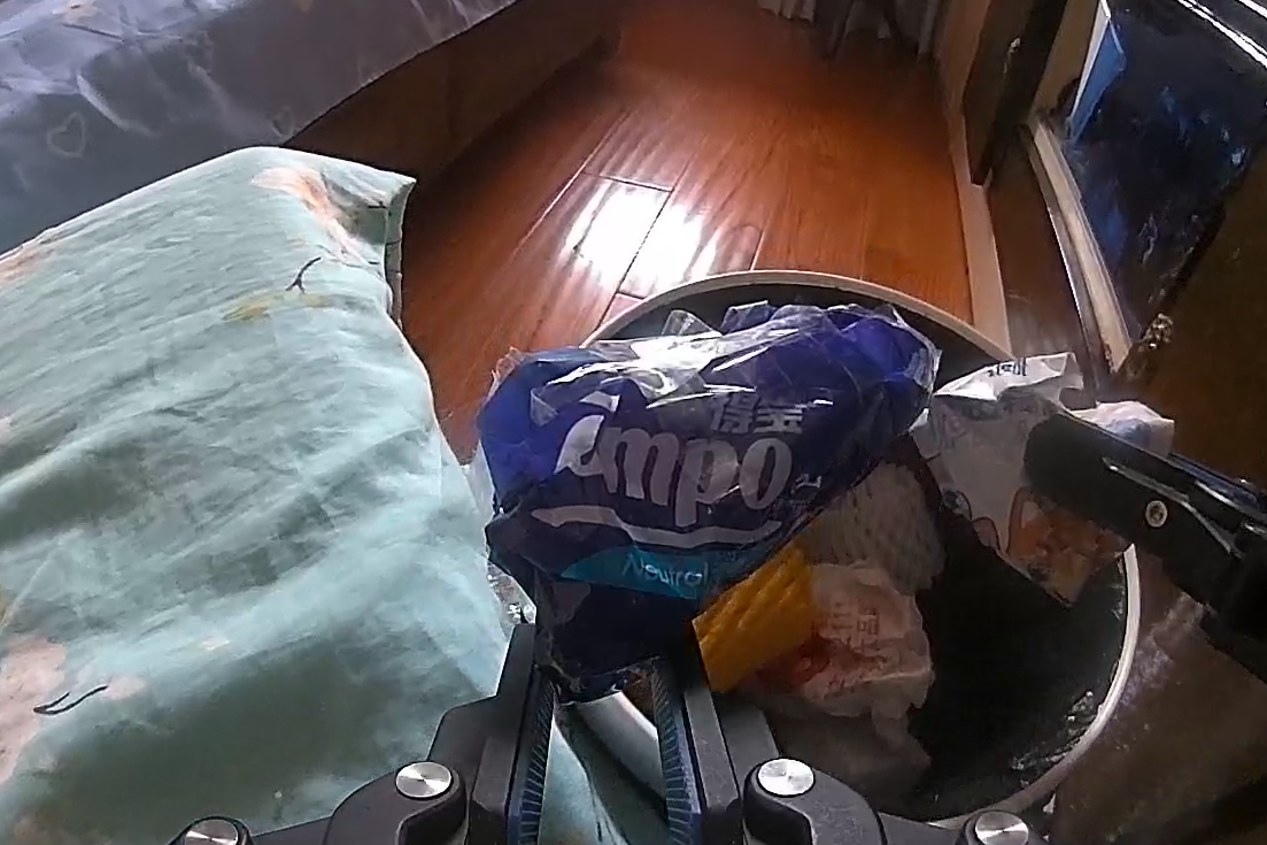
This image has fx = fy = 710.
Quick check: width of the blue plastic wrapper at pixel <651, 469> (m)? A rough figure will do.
I'd put it at 0.04m.
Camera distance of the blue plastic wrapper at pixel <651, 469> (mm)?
Looks like 101mm.
